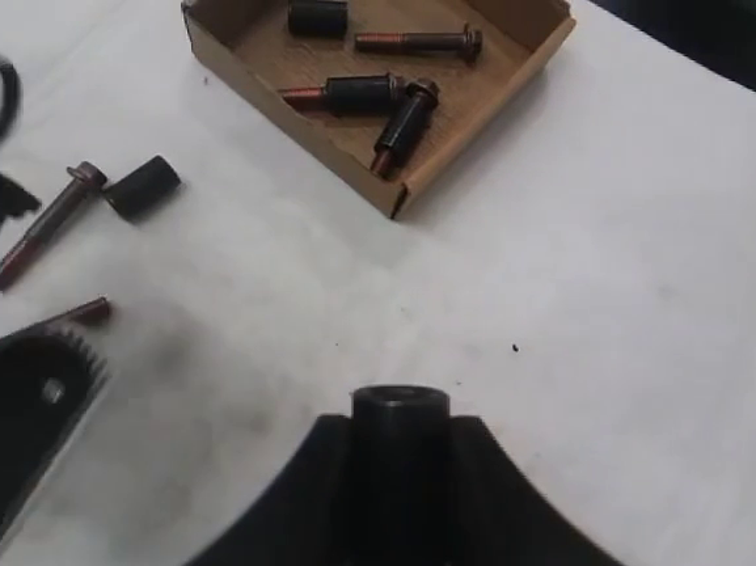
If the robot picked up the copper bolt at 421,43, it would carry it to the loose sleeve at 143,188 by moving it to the left in the frame.
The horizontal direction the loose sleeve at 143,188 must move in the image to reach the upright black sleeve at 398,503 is right.
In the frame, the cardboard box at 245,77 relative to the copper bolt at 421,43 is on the left.
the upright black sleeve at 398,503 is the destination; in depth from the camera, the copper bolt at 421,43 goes closer
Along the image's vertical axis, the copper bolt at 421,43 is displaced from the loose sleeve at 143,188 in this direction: up.
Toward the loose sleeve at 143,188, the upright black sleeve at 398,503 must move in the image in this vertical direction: up.
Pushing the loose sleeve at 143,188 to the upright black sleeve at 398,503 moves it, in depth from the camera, closer
